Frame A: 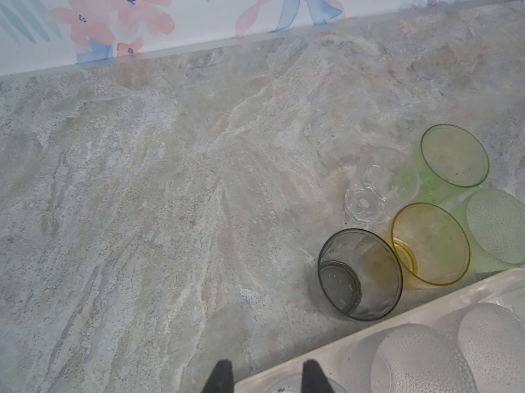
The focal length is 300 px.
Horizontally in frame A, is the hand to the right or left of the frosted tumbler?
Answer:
left
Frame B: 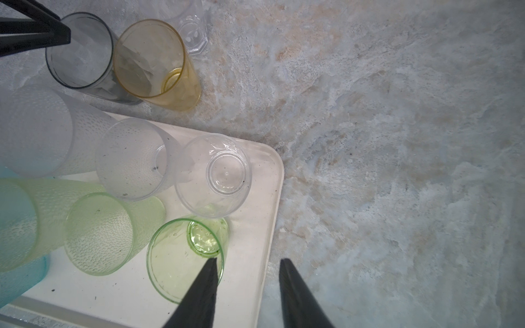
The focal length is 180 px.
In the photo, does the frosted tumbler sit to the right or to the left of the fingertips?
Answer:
left
